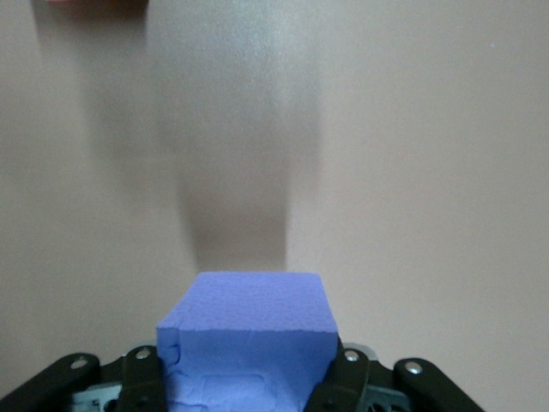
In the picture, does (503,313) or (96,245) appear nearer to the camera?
(96,245)

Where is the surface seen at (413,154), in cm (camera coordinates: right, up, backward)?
(9.4, 3.8, -22.8)

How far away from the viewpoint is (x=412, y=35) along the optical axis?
8.44 inches

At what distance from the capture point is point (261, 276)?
0.156m

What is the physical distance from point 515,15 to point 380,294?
210 millimetres

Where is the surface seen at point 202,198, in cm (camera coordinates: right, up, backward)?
(-4.9, 0.7, -22.0)

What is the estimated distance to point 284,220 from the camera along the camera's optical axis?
0.228 meters

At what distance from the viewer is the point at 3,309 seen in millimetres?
221

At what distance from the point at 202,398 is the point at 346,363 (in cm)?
4.9

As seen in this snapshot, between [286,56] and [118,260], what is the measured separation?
0.568 feet

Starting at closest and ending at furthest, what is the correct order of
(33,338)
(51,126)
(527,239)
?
(51,126) < (33,338) < (527,239)

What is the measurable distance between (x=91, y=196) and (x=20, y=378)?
5.57 inches

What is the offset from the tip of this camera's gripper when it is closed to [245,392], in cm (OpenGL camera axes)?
(0.0, 0.2, 5.5)

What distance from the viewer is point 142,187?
0.707 ft

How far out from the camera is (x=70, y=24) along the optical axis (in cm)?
19.5

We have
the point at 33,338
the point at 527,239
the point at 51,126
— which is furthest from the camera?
the point at 527,239

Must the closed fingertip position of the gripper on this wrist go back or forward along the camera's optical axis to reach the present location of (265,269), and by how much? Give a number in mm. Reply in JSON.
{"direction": "forward", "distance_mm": 69}

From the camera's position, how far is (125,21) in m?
0.198

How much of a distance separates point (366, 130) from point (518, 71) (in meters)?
0.112

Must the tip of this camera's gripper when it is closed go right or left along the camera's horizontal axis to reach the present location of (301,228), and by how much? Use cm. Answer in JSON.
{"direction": "right", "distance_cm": 2.7}

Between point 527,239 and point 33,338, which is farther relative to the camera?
point 527,239

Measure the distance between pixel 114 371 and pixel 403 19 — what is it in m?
0.245

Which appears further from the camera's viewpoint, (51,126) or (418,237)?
(418,237)

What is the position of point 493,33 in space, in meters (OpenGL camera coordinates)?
(0.144, 0.117, -0.219)

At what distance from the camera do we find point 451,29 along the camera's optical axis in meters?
0.216

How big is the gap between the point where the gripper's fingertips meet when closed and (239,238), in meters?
0.078

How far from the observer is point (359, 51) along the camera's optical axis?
0.699 feet
